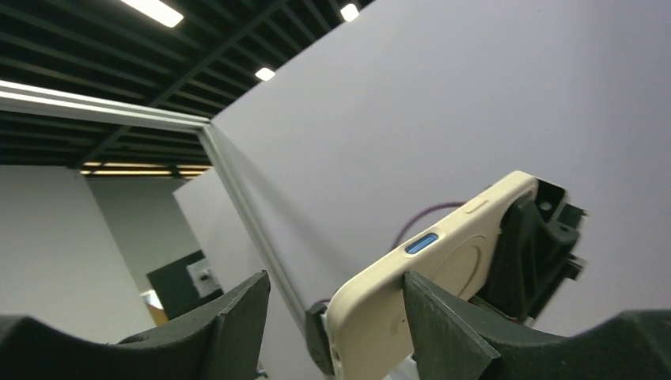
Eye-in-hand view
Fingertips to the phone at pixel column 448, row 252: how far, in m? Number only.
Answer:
0.049
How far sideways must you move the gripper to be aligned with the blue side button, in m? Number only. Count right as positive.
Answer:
+0.040
